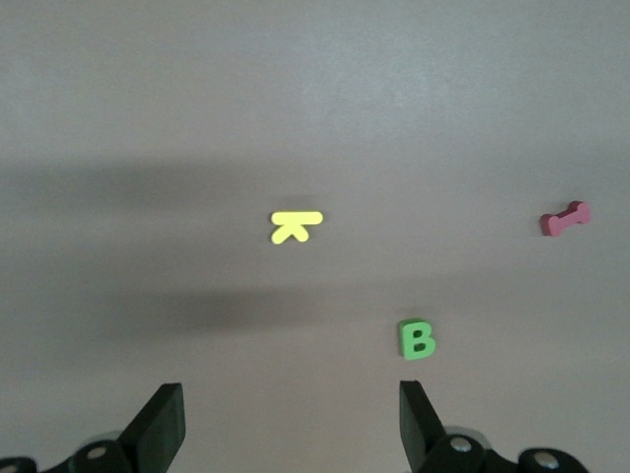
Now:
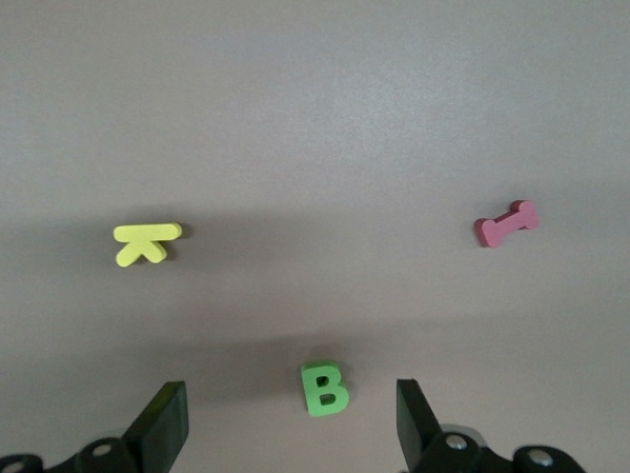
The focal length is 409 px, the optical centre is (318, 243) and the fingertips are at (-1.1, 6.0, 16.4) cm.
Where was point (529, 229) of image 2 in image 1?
[583, 223]
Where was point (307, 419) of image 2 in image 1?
[403, 362]
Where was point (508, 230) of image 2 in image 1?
[567, 223]
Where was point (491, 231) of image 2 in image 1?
[555, 224]
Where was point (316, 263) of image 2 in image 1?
[419, 244]
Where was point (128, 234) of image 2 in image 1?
[283, 218]
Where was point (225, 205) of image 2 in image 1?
[355, 197]
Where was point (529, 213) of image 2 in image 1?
[584, 211]
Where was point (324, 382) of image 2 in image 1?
[418, 334]
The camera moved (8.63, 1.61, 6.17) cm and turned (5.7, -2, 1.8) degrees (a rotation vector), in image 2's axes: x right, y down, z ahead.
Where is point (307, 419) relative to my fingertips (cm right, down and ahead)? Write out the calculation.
Same point in image 1: (403, 362)
Lens distortion: small
Corrected for the turn = (403, 362) rotated by (-5.7, 2, -1.8) degrees = (426, 406)
Parallax in x = 426 - 307 = 119 px
Pixels from centre = 426 - 318 = 108 px
Depth = (focal length × move right - pixels from centre × move ahead) / parallax = (409 × 8.63 - 108 × 6.17) / 119 = (3529.67 - 666.36) / 119 = 2863.31 / 119 = 24.1 cm
Right of the camera = (x - centre x) × depth / focal length = (307 - 318) × 24.1 / 409 = -0.6 cm
Down from the camera = (y - centre y) × depth / focal length = (419 - 243) × 24.1 / 409 = 10.4 cm
From the fingertips = (right, down, depth) - fingertips = (-0.6, 10.4, 24.1) - (-1.1, 6.0, 16.4) = (0.5, 4.4, 7.7) cm
Between the fingers? no
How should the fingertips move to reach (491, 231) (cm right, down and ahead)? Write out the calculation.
Same point in image 1: (555, 224)
Lens distortion: small
Corrected for the turn = (555, 224) rotated by (-5.7, 2, -1.8) degrees = (574, 257)
Parallax in x = 574 - 491 = 83 px
Pixels from centre = 574 - 318 = 256 px
Depth = (focal length × move right - pixels from centre × move ahead) / parallax = (409 × 8.63 - 256 × 6.17) / 83 = (3529.67 - 1579.52) / 83 = 1950.15 / 83 = 23.5 cm
Right of the camera = (x - centre x) × depth / focal length = (491 - 318) × 23.5 / 409 = 9.9 cm
Down from the camera = (y - centre y) × depth / focal length = (231 - 243) × 23.5 / 409 = -0.7 cm
From the fingertips = (right, down, depth) - fingertips = (9.9, -0.7, 23.5) - (-1.1, 6.0, 16.4) = (11.0, -6.7, 7.1) cm
Between the fingers? no
